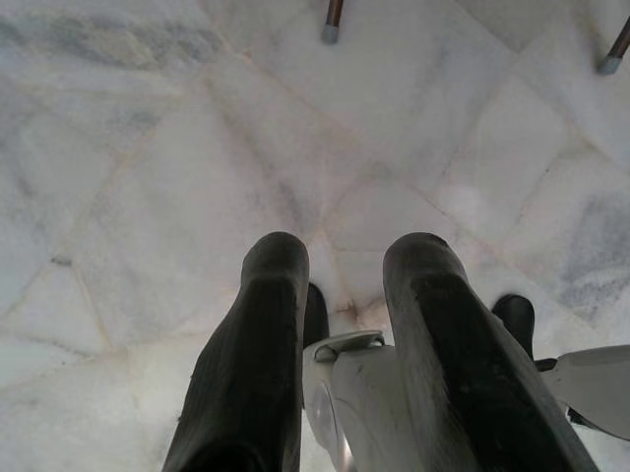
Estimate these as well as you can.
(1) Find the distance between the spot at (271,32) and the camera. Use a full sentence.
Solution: In camera coordinates, the spot at (271,32) has a depth of 613 mm.
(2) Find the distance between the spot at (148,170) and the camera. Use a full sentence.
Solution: In camera coordinates, the spot at (148,170) has a depth of 604 mm.
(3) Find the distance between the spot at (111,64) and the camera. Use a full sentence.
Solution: In camera coordinates, the spot at (111,64) has a depth of 603 mm.
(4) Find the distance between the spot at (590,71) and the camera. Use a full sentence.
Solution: In camera coordinates, the spot at (590,71) has a depth of 643 mm.
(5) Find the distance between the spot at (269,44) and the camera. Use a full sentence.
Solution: In camera coordinates, the spot at (269,44) has a depth of 613 mm.
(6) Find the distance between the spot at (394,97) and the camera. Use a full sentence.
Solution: In camera coordinates, the spot at (394,97) has a depth of 623 mm.
